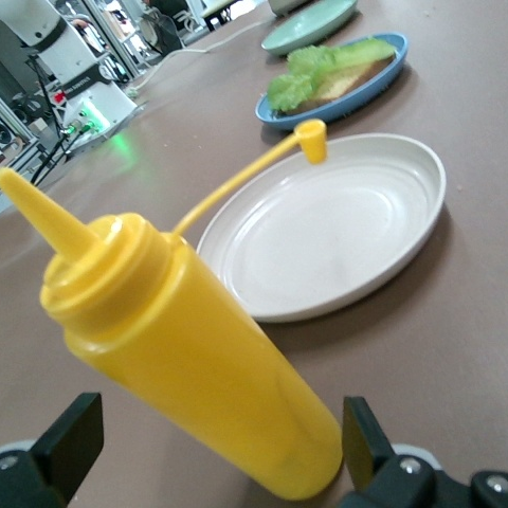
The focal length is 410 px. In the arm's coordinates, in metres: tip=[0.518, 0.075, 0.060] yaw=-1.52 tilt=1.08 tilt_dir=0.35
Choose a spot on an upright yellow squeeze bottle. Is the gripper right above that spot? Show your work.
Upright yellow squeeze bottle: at (187, 350)
Going straight down, the gripper lands at: (226, 404)
Gap right in the picture: about 0.021 m (measured parallel to the ground, though from here the point appears left of the landing spot)
Gap up in the picture: about -0.018 m (measured parallel to the ground, though from here the point appears above the landing spot)
Picture right, in the arm's axes = (cos(yaw), sin(yaw)) = (cos(-1.52), sin(-1.52)) = (0.051, -0.999)
Picture up, in the arm's axes = (-sin(yaw), cos(yaw)) = (0.999, 0.051)
Move = gap right * picture right + gap up * picture up = 0.021 * (0.051, -0.999) + (-0.018) * (0.999, 0.051) = (-0.017, -0.022) m
New position = tip + move = (0.518, 0.075) + (-0.017, -0.022) = (0.501, 0.053) m
Distance to move = sqrt((-0.017)^2 + (-0.022)^2) = 0.028 m
Lined up (within 0.02 m)? 0.028 >= 0.02, so no
